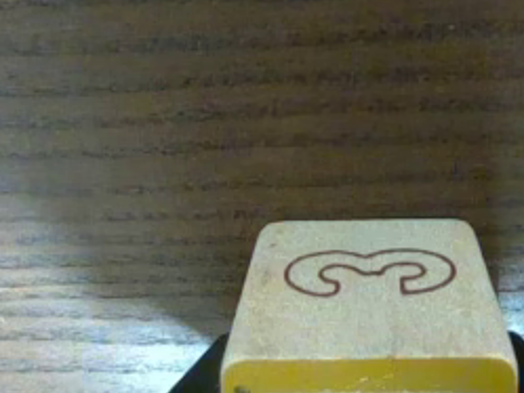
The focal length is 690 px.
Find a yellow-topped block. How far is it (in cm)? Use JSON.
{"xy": [367, 370], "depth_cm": 6.8}
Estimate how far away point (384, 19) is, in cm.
8.6
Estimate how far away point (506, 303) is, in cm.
10.0
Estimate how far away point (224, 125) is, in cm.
9.0
